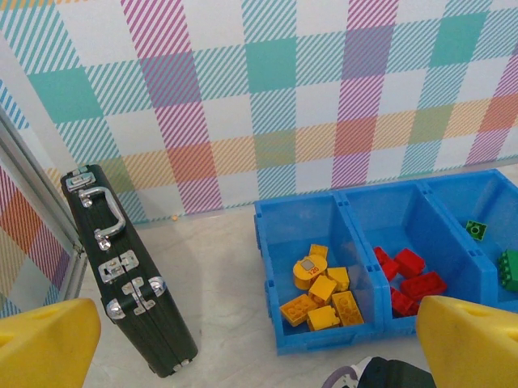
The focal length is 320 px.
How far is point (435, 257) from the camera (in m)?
0.540
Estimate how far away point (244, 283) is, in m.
0.580
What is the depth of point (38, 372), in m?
0.069
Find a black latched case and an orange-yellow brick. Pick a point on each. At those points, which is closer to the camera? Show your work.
Black latched case: at (139, 305), depth ≈ 33.5 cm
Orange-yellow brick: at (295, 310), depth ≈ 50.2 cm
Compare the depths: 33.5 < 50.2
Answer: black latched case
